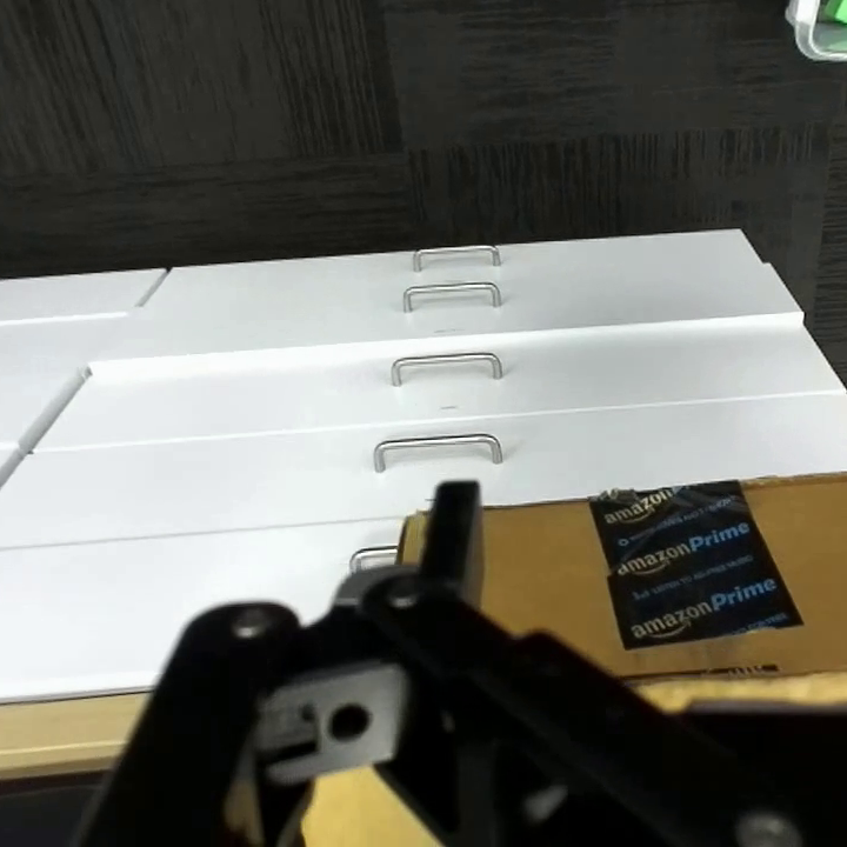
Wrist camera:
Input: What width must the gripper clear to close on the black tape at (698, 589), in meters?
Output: Close to 0.068 m.
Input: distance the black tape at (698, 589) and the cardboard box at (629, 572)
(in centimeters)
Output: It comes to 2.9 cm.
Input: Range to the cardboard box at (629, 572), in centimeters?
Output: It's roughly 35.4 cm from the lens.
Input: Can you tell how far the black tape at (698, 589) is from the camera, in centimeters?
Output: It's 34.3 cm away.
